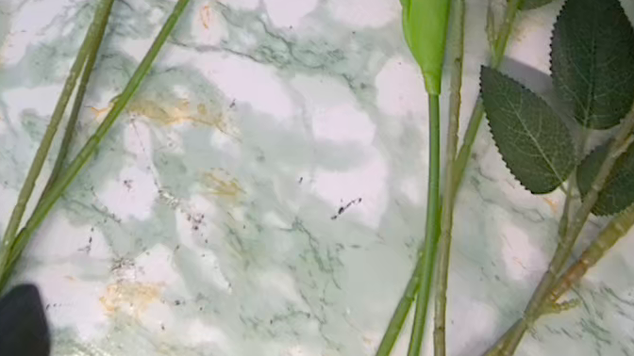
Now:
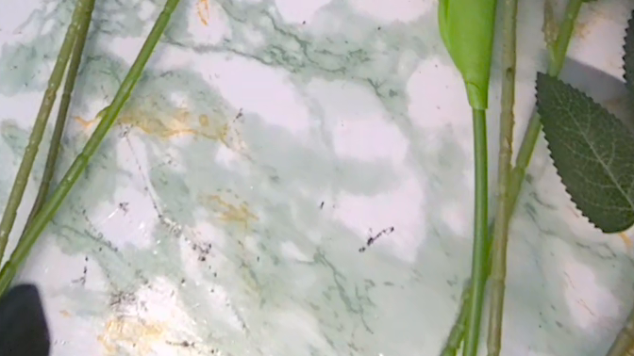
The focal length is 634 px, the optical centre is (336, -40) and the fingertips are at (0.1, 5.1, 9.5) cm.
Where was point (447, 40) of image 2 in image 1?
[409, 39]
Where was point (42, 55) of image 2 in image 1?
[62, 53]
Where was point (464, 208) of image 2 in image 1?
[420, 181]
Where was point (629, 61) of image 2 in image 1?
[554, 56]
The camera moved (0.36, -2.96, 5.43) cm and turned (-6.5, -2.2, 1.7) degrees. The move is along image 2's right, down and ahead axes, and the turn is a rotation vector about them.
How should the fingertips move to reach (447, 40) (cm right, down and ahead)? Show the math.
Same point in image 1: (409, 39)
Lens distortion: small
Corrected for the turn = (409, 39) rotated by (6.5, 2.2, -1.7) degrees = (434, -36)
Shift in y = -36 - 40 = -76 px
Pixels from centre = -36 - (-40) = 4 px
Depth = (focal length * move down - pixels from centre * move ahead) / shift = (634 * (-2.96) - 4 * 5.43) / (-76) = (-1876.64 - 21.72) / (-76) = -1898.36 / (-76) = 25.0 cm
Right of the camera ~ 4.4 cm
Down from the camera ~ 3.0 cm
Offset = (right, down, depth) - fingertips = (4.4, 3.0, 25.0) - (0.1, 5.1, 9.5) = (4.3, -2.1, 15.5) cm
Would the fingertips close on that exact spot? no
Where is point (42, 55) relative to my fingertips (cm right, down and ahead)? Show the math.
Same point in image 1: (62, 53)
Lens distortion: small
Corrected for the turn = (62, 53) rotated by (6.5, 2.2, -1.7) degrees = (95, -13)
Shift in y = -13 - 55 = -68 px
Pixels from centre = -13 - (-40) = 27 px
Depth = (focal length * move down - pixels from centre * move ahead) / shift = (634 * (-2.96) - 27 * 5.43) / (-68) = (-1876.64 - 146.61) / (-68) = -2023.25 / (-68) = 29.8 cm
Right of the camera ~ -14.0 cm
Down from the camera ~ 4.2 cm
Offset = (right, down, depth) - fingertips = (-14.0, 4.2, 29.8) - (0.1, 5.1, 9.5) = (-14.1, -0.9, 20.3) cm
Would the fingertips close on that exact spot? no
